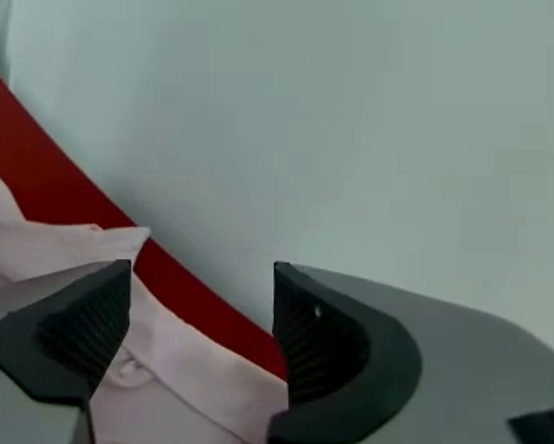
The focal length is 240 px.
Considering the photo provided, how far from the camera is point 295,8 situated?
0.401 feet

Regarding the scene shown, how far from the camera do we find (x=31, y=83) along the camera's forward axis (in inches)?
9.05

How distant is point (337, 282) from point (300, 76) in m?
0.123

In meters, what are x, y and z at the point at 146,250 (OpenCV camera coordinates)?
(-0.115, 0.031, 0.207)

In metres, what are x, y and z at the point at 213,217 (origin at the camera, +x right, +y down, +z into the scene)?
(-0.054, -0.002, 0.209)

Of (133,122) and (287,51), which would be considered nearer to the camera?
(287,51)

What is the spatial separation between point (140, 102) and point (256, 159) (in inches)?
5.02

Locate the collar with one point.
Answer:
(183,375)

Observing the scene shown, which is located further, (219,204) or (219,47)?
(219,204)

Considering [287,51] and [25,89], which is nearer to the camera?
[287,51]

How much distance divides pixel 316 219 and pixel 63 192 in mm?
248

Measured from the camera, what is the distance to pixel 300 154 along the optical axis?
0.166 meters

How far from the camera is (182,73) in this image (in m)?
0.160

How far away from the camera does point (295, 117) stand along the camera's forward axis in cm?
15.5

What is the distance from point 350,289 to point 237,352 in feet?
0.473

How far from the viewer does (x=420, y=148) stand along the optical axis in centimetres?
14.4

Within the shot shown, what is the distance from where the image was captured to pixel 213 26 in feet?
0.453

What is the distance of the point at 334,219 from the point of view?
17.8 centimetres
